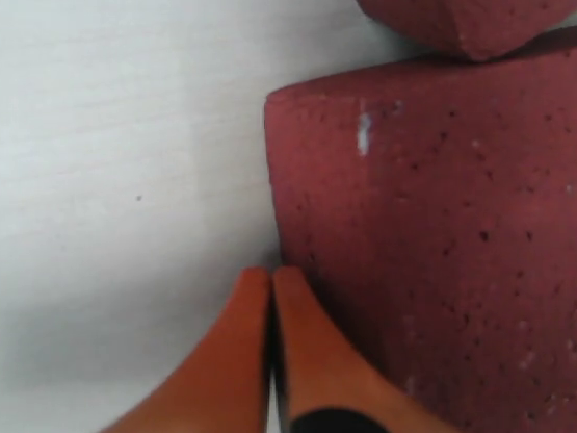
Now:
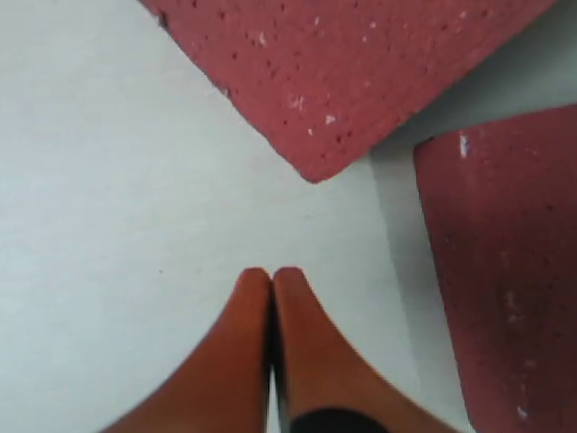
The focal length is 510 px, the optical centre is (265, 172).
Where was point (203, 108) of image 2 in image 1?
out of view
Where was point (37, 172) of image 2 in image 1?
out of view
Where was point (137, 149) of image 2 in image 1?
out of view
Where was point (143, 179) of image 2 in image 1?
[111, 29]
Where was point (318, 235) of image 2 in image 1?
hidden
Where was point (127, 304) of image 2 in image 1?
[84, 248]
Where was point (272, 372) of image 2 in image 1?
on the gripper
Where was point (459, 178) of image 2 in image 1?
moved
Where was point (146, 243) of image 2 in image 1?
[117, 144]
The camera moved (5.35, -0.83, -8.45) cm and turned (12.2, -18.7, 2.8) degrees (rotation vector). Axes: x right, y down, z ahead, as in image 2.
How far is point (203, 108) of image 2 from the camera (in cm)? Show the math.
In image 1: out of view, so can't triangulate
Depth by eye ≈ 21.1 cm
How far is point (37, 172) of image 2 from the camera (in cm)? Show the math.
In image 1: out of view, so can't triangulate
Depth by eye ≈ 20.5 cm
